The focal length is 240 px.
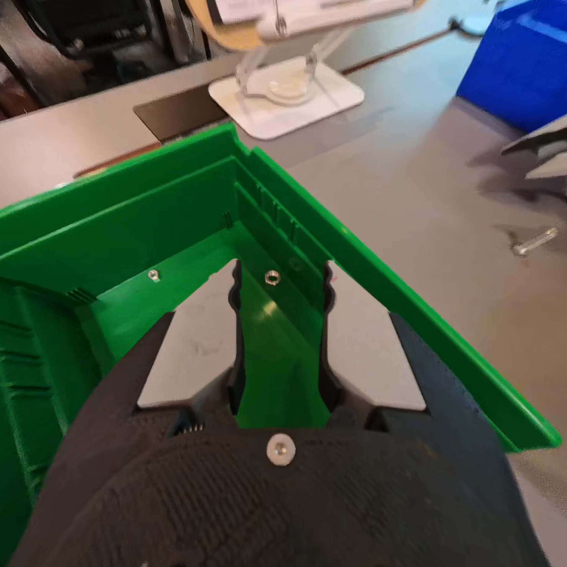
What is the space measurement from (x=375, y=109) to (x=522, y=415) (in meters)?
0.449

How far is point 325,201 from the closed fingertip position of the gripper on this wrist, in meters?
0.181

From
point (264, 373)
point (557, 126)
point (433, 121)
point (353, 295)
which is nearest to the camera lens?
point (353, 295)

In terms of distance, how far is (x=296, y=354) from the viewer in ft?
0.709

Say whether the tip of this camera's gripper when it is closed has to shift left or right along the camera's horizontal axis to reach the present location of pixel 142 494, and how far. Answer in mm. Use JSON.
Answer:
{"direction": "left", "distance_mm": 25}

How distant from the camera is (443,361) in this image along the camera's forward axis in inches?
5.41

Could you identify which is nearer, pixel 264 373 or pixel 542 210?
pixel 264 373

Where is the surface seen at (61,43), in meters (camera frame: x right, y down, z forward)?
(-1.089, -1.177, 1.166)

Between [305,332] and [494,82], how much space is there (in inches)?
19.73

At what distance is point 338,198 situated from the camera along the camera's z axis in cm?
30.3

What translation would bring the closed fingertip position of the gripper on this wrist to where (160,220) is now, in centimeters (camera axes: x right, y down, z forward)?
(-11.2, -4.3, 6.4)

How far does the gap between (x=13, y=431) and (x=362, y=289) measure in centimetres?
18.5

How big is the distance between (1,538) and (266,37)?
0.381 m

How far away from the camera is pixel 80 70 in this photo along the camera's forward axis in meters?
1.721

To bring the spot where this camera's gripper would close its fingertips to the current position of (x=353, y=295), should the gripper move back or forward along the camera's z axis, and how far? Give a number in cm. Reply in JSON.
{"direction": "back", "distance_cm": 5.2}

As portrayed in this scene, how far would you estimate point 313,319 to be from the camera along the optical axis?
231mm

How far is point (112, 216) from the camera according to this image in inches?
7.36

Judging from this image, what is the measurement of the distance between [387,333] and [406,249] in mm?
224

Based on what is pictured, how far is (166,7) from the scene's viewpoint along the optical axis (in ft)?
6.227

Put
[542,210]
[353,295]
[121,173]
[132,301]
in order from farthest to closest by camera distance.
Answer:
[542,210] > [132,301] > [121,173] > [353,295]

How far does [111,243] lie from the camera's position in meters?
0.203

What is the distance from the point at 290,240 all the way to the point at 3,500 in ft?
0.687

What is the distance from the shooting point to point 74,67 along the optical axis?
1.737 m

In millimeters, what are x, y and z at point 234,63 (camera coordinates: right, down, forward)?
(-91, -405, 438)

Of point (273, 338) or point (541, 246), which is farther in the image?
point (541, 246)

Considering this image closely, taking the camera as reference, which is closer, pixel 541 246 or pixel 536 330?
pixel 536 330

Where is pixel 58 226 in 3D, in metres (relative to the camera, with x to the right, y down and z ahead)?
(-0.161, -0.041, 0.170)
